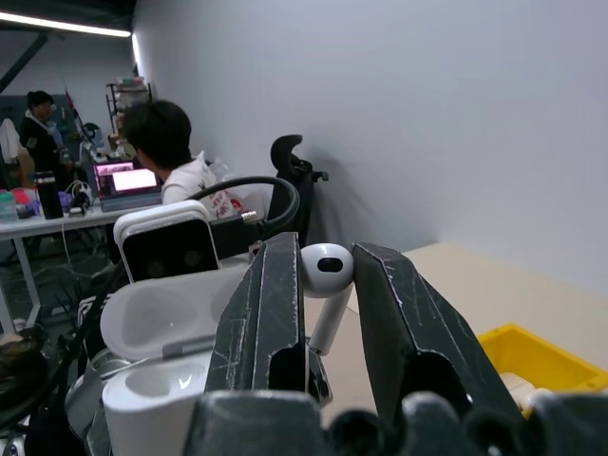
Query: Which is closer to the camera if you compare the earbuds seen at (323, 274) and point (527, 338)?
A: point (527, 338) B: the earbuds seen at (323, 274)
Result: B
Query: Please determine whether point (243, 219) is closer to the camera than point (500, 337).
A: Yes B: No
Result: A
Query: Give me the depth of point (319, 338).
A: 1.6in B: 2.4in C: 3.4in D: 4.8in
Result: D
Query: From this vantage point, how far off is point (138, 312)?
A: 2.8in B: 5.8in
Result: B
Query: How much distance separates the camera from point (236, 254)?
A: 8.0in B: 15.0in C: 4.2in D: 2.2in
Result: A
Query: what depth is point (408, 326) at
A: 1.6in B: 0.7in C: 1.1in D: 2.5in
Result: D
